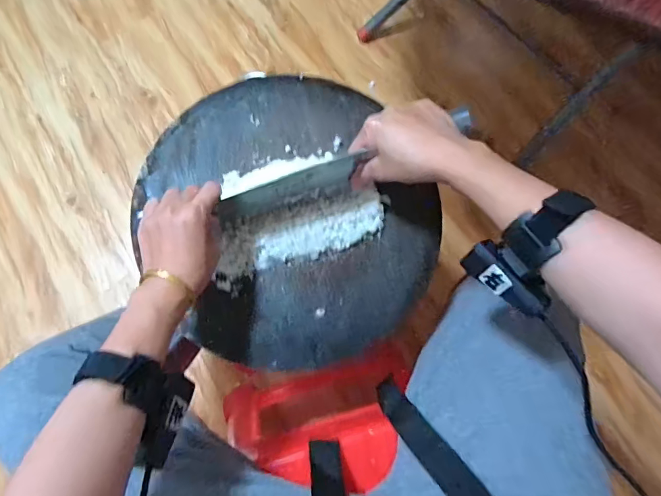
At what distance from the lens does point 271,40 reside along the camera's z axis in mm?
1109

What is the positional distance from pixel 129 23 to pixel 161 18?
87 mm

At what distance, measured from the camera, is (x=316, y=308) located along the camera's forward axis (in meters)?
0.477

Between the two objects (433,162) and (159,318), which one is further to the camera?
(433,162)

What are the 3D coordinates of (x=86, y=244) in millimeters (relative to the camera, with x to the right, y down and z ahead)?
(-561, -9, 945)

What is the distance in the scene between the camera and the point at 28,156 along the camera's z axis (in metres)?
0.983

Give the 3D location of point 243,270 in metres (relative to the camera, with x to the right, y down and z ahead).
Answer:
(-0.097, 0.023, 0.475)

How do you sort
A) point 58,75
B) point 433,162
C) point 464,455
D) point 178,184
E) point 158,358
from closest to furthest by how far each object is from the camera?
point 158,358
point 433,162
point 464,455
point 178,184
point 58,75

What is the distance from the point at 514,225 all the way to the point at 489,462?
0.215 meters

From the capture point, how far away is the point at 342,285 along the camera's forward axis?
485mm

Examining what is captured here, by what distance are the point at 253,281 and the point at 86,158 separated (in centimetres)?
78.1

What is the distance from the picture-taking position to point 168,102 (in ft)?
3.448

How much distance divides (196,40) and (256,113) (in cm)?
74.4

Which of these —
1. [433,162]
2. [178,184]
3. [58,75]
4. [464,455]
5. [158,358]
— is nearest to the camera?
[158,358]

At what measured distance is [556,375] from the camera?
47.5 centimetres

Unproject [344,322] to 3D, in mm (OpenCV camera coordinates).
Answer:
(12, 76, 476)

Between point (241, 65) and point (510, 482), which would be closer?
point (510, 482)

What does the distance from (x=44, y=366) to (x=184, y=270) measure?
0.572 feet

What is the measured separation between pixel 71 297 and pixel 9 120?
1.647ft

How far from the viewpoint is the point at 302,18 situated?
3.703 feet

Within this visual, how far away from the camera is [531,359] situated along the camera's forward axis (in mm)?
474

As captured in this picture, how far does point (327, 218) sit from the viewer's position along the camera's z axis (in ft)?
1.602

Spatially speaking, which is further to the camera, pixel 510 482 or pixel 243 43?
pixel 243 43
